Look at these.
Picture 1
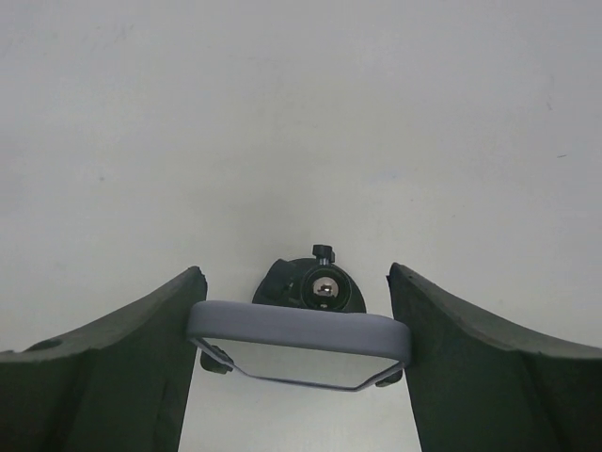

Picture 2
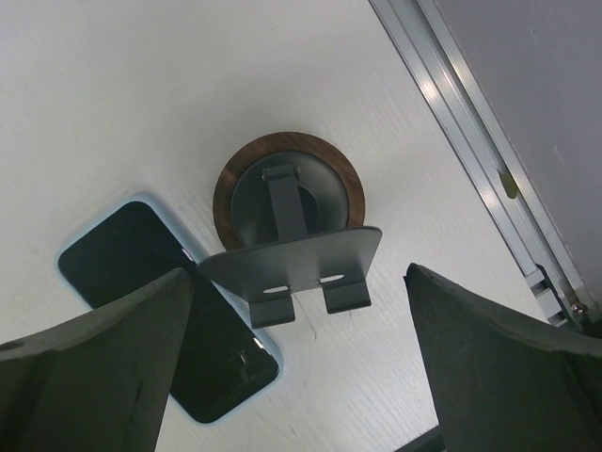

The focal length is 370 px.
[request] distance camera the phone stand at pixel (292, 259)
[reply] 137 millimeters
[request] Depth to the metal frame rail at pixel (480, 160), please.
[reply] 241 millimeters
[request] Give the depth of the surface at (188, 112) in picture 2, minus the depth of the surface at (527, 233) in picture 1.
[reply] -181 millimeters
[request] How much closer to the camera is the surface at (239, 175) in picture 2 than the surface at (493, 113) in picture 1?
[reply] 225 millimeters
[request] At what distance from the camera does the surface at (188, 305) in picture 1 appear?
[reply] 121 millimeters
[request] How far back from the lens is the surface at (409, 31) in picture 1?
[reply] 467 millimeters
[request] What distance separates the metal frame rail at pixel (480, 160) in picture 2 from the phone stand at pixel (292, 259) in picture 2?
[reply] 169 millimeters
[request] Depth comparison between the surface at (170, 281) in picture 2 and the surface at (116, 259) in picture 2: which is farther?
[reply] the surface at (116, 259) in picture 2
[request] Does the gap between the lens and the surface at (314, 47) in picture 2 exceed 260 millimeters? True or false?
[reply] false
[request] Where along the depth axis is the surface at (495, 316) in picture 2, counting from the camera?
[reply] 90 millimeters
